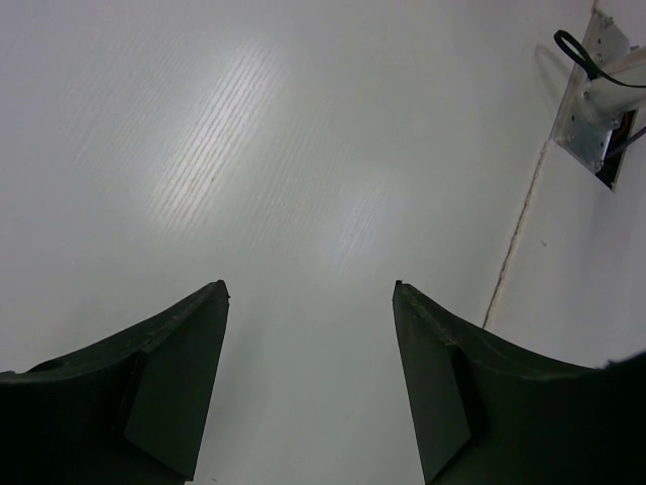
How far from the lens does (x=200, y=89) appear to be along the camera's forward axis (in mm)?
321

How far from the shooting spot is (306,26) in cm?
35.9

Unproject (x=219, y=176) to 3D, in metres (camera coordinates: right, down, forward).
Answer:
(-0.088, -0.055, 0.324)

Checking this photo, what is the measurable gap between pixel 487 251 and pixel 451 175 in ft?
0.304

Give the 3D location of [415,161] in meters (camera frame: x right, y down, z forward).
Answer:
(0.090, -0.083, 0.400)

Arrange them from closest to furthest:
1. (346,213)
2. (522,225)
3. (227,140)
(227,140) → (346,213) → (522,225)

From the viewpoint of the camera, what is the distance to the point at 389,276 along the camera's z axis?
15.09 inches

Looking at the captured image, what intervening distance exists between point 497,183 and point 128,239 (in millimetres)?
376

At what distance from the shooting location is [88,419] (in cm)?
6.4

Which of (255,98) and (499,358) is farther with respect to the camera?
(255,98)

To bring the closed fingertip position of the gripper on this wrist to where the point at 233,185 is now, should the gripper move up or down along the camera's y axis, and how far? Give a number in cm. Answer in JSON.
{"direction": "up", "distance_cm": 6.6}

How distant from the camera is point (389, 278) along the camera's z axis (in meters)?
0.383

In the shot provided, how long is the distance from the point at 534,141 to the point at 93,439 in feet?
1.697

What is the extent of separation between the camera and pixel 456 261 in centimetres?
41.6

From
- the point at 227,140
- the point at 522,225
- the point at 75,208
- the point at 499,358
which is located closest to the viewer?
the point at 499,358

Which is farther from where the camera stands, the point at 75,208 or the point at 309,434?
the point at 309,434

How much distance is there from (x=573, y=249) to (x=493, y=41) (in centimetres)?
26.4

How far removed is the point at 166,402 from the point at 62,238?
243mm

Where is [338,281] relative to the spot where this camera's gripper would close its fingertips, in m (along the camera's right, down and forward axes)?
(0.017, 0.017, 0.213)

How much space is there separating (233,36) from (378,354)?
0.311m

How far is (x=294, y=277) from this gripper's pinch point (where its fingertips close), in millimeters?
199

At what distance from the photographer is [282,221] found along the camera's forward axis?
34.4cm

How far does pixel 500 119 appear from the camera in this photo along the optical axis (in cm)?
44.7

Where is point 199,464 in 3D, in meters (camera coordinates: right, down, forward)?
(-0.101, 0.175, 0.311)

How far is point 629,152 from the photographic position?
20.88 inches

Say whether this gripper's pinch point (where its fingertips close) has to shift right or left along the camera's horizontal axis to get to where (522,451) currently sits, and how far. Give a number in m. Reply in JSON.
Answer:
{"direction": "right", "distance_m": 0.036}
